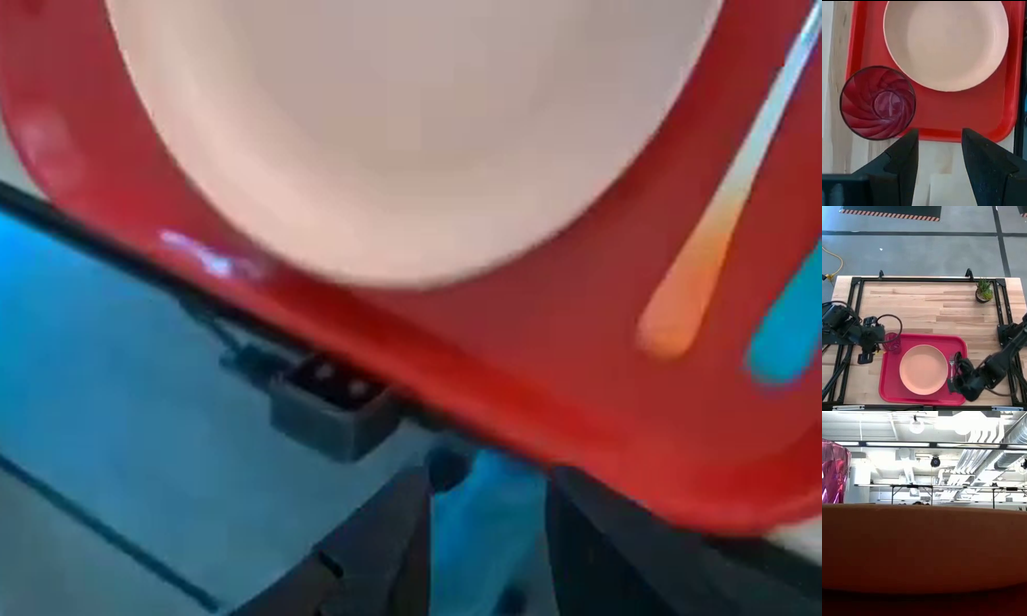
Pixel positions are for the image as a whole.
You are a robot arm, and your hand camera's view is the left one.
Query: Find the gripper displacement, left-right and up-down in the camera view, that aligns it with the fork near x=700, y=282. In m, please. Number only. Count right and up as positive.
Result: +0.088, +0.002
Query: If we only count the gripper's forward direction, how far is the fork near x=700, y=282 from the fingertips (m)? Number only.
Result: 0.148
